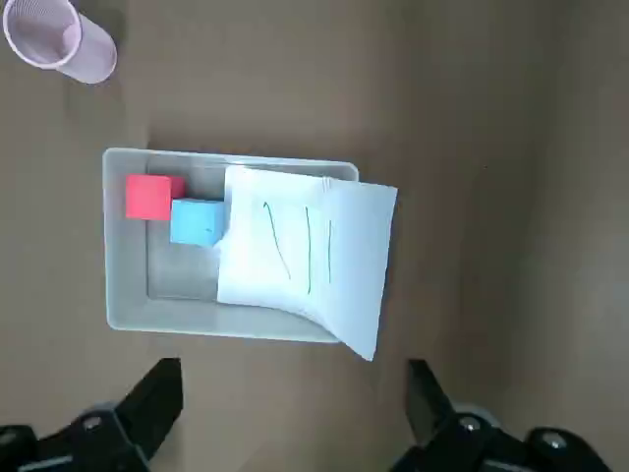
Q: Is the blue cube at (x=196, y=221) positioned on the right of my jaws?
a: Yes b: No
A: b
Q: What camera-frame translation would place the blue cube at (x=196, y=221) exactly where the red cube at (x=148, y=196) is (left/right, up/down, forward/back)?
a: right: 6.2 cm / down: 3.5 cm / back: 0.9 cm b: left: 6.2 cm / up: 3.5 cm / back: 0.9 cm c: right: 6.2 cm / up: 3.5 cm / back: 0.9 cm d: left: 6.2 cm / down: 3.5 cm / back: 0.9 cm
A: b
